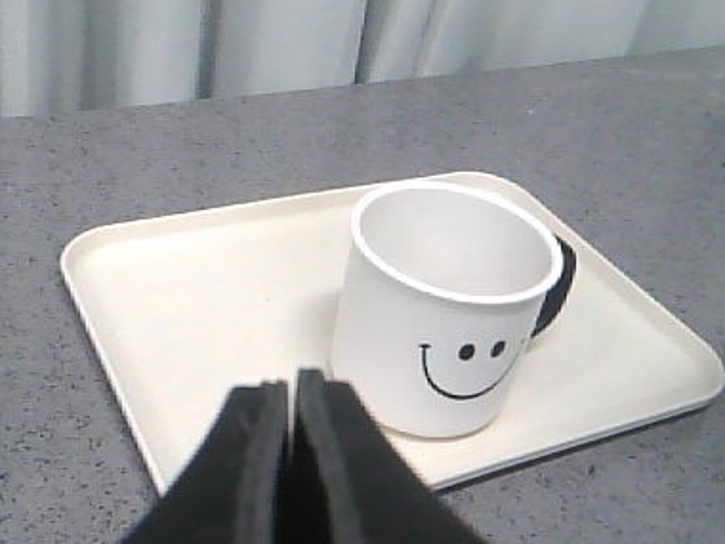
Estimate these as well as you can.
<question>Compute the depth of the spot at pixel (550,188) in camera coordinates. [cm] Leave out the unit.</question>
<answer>65.1</answer>
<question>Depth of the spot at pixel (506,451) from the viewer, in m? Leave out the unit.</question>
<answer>0.432</answer>
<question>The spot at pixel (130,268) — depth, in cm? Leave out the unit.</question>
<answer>49.0</answer>
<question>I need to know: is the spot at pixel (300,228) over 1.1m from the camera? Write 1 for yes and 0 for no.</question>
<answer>0</answer>
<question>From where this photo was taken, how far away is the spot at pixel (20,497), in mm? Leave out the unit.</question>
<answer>364</answer>
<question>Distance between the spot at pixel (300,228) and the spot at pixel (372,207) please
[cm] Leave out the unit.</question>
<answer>13.2</answer>
